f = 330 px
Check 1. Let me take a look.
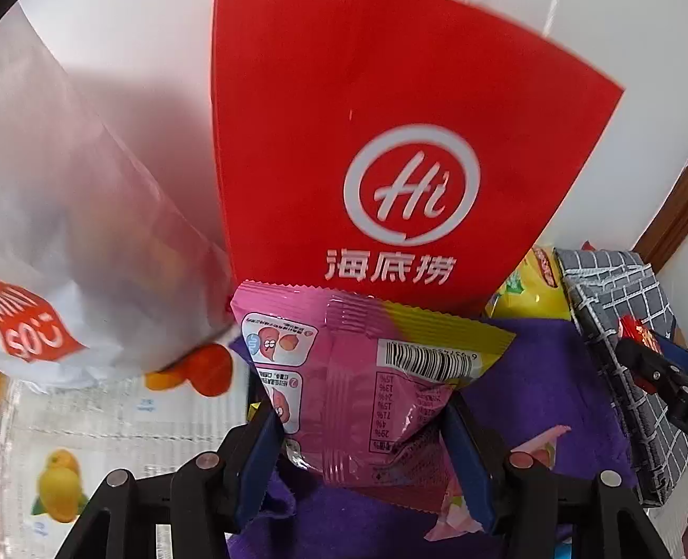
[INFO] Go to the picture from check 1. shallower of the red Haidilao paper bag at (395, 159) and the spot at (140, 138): the red Haidilao paper bag at (395, 159)
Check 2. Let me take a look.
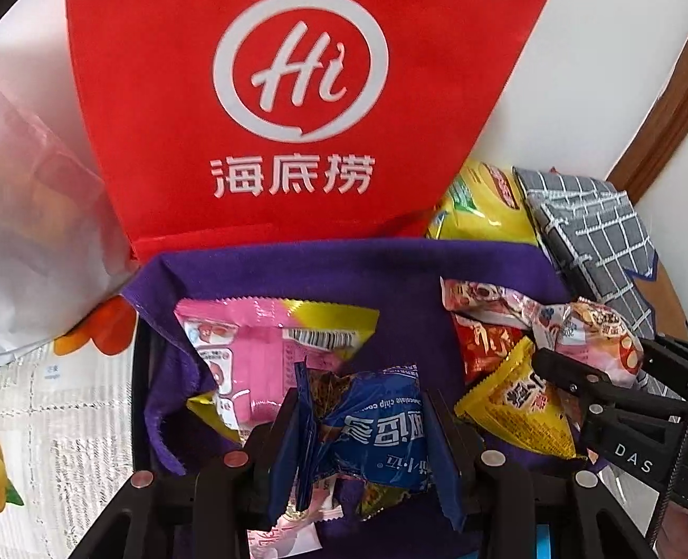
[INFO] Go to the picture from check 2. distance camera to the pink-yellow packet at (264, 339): 14 centimetres
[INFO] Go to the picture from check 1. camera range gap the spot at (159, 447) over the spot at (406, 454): 10 centimetres
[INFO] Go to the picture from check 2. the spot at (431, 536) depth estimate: 13 centimetres
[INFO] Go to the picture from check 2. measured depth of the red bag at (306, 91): 14 centimetres
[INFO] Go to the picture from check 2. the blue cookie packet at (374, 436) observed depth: 10 centimetres
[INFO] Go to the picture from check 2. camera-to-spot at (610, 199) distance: 32 centimetres
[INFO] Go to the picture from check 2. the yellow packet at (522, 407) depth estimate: 16 centimetres
